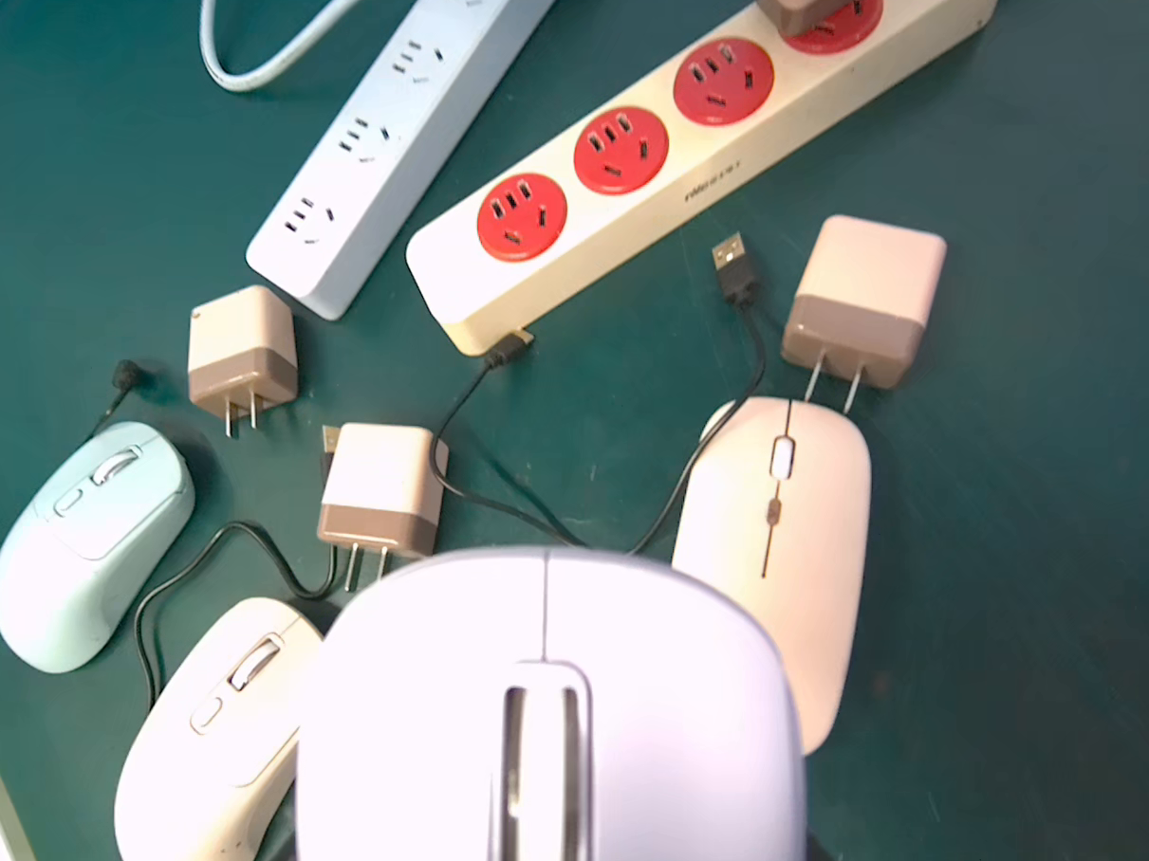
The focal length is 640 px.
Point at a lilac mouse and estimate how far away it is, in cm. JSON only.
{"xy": [547, 780], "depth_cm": 6.7}
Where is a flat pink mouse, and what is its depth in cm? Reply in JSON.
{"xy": [793, 532], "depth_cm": 20.3}
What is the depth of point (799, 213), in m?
0.256
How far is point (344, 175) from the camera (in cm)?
28.7
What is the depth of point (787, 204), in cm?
25.8
